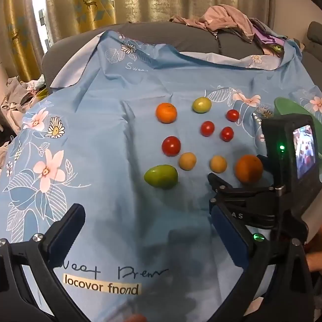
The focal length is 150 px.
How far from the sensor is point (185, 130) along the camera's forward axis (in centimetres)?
28.5

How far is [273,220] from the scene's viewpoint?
103mm

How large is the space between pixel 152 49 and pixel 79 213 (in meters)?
0.546

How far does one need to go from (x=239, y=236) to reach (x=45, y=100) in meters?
0.579

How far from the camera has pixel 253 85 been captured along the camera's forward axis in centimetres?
41.0

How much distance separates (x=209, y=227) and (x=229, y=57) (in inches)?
25.54

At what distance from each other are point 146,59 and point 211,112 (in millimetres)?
337

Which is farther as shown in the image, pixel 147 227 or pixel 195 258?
pixel 147 227

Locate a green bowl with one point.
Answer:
(298, 112)

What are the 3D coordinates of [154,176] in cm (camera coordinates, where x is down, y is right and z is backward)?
(2.0, -0.8, -19.3)

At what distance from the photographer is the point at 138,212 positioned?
0.158m

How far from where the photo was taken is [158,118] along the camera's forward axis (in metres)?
0.285

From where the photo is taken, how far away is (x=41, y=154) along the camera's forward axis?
23.5cm

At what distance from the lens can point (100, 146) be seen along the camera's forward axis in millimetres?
246

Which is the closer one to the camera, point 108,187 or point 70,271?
point 70,271

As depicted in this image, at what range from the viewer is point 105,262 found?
0.462 ft

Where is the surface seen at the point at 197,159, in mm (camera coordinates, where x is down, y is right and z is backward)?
(-3, 60, -242)
